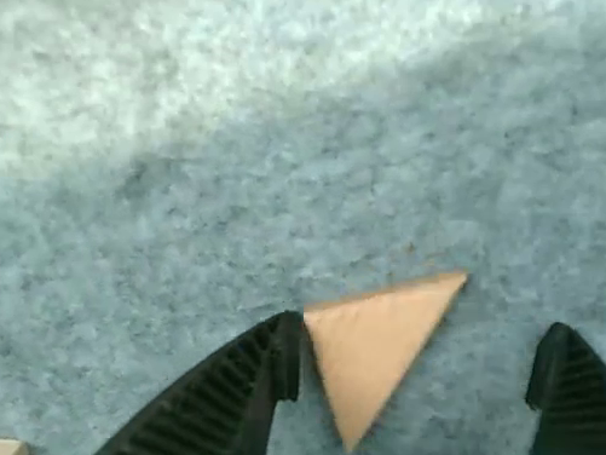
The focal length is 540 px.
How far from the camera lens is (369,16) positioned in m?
0.101

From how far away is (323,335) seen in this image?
4.57 inches

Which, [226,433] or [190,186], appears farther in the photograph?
[190,186]

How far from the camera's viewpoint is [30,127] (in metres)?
0.118

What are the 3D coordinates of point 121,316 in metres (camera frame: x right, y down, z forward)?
(-0.042, 0.020, 0.129)

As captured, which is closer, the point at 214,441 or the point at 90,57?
the point at 214,441

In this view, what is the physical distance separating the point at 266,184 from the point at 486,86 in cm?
4.8

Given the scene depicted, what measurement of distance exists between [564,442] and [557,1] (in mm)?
76

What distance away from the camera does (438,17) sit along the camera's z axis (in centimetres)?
10.0

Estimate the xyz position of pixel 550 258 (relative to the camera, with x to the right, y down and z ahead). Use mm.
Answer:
(52, 6, 111)

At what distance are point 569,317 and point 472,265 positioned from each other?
24 mm

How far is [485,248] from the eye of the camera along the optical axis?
0.112 meters

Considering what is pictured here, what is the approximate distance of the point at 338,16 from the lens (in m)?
0.102

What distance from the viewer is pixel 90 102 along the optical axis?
0.374 ft

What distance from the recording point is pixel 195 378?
0.099 m

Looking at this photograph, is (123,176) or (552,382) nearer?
(552,382)

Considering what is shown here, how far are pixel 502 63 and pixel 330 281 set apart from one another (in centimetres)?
5.6

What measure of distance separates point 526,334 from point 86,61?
10.8 centimetres

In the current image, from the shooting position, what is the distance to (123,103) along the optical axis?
4.46 inches

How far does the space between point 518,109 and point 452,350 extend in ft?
0.177

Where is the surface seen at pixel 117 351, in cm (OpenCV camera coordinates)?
(-4.3, 2.9, 13.2)
